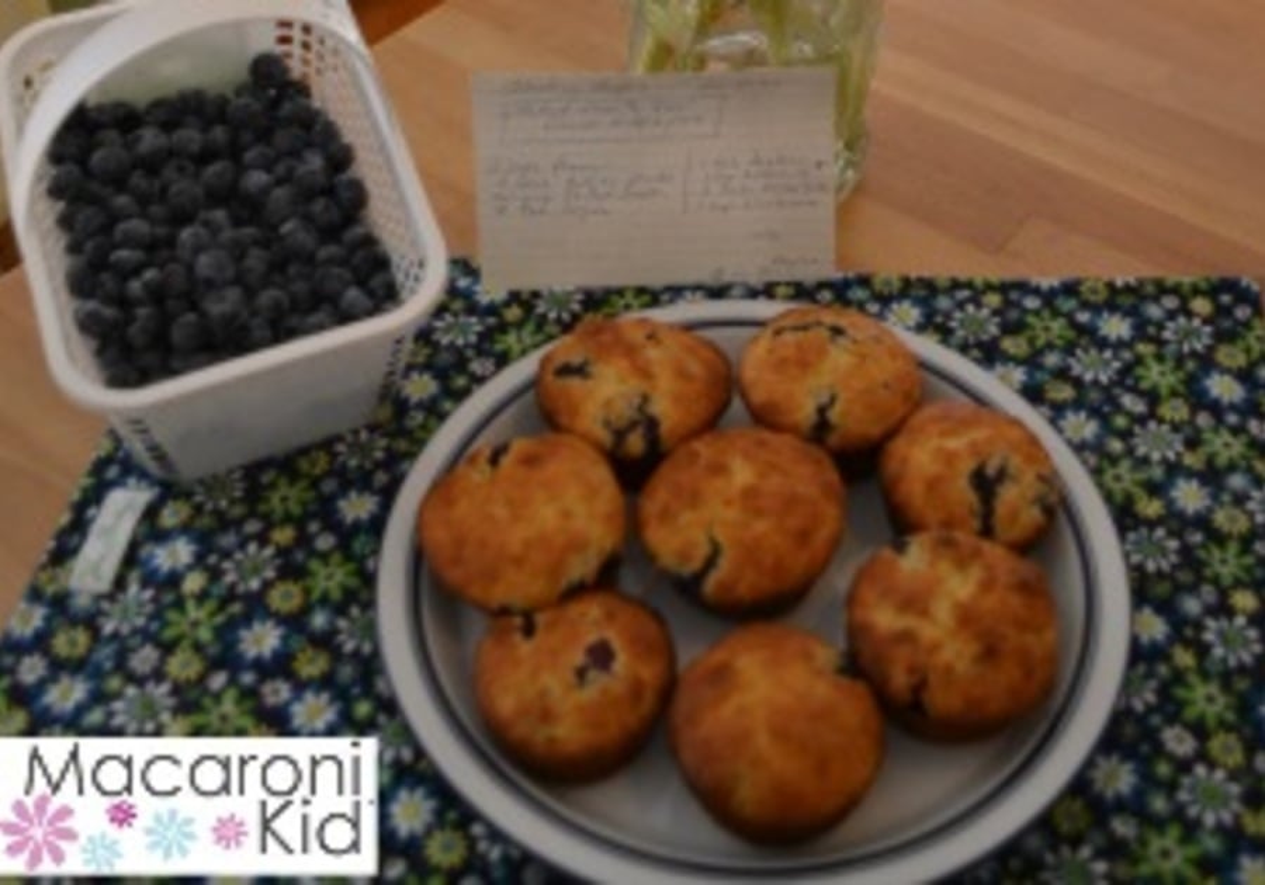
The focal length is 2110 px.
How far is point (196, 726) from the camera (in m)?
0.653
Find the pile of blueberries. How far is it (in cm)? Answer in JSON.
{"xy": [212, 226], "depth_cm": 68.8}
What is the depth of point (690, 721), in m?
0.601
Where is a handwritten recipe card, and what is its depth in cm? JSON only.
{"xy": [654, 177], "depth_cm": 74.8}
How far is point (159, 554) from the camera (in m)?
0.695
